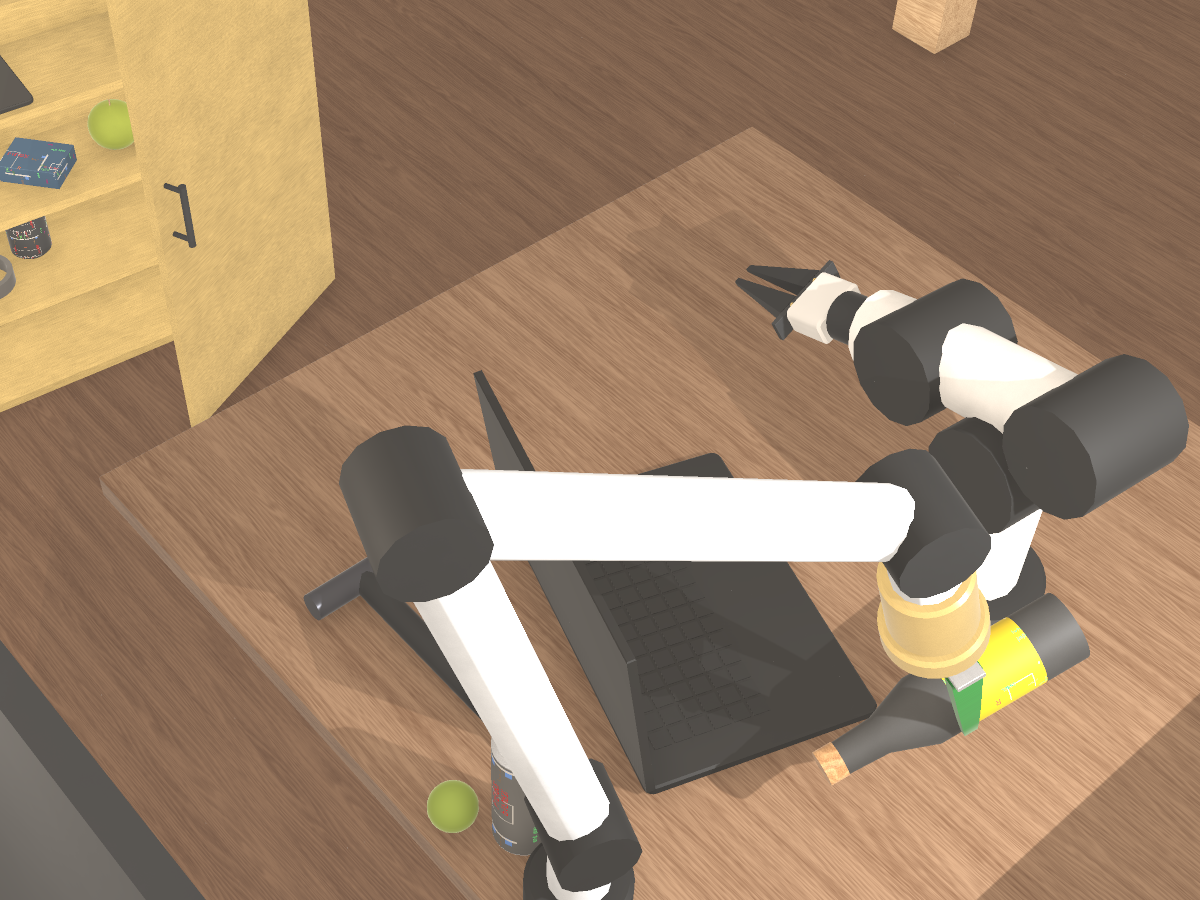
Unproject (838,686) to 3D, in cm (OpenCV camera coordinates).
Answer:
(21.1, 21.0, 150.1)

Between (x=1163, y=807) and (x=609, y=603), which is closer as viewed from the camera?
(x=1163, y=807)

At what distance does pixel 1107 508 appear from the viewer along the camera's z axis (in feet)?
5.491

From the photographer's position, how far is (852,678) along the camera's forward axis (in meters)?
1.508

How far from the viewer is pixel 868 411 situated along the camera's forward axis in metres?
1.751

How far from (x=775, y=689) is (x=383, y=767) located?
34.9cm

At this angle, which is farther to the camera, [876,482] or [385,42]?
[385,42]

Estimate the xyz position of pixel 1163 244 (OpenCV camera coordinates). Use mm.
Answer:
(1041, -379, 3129)

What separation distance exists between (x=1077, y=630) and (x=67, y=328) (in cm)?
199.8

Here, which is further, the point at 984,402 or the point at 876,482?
the point at 984,402

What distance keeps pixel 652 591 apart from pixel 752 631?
100 mm

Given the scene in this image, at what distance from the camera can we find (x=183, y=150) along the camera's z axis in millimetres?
2394

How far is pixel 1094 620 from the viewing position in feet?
5.178

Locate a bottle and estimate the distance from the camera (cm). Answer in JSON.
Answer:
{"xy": [928, 703], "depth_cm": 133.0}

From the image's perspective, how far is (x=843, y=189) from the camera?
78.69 inches

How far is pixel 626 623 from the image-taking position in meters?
1.539

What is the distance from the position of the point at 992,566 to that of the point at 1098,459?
0.234 meters

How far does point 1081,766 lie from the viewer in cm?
146.9

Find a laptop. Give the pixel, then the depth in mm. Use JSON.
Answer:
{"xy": [694, 646], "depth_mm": 1524}
